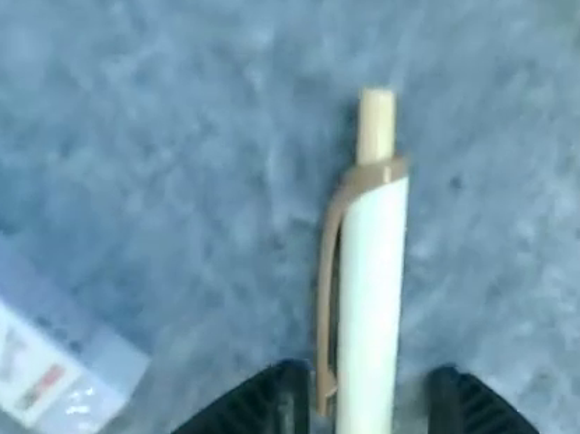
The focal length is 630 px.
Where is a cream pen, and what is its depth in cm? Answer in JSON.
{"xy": [366, 310], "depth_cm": 11.2}
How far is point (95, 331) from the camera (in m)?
0.115
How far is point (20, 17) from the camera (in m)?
0.103
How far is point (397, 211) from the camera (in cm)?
10.8
